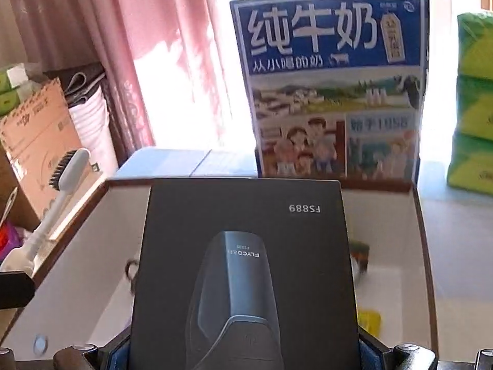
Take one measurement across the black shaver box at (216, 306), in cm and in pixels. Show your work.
Real size ≈ 7.0 cm
Opposite edges: (134, 307), (355, 306)
Size in the image = √((355 - 134)² + (307 - 306)²) = 221 px
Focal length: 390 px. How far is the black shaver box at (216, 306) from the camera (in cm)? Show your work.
Depth = focal length · real size / size in the image = 390 · 7.0 / 221 = 12.4 cm
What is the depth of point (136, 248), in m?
0.501
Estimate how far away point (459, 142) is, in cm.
46.0
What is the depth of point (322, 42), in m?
0.386
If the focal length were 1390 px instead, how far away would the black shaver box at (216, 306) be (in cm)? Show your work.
Depth = focal length · real size / size in the image = 1390 · 7.0 / 221 = 44.0 cm
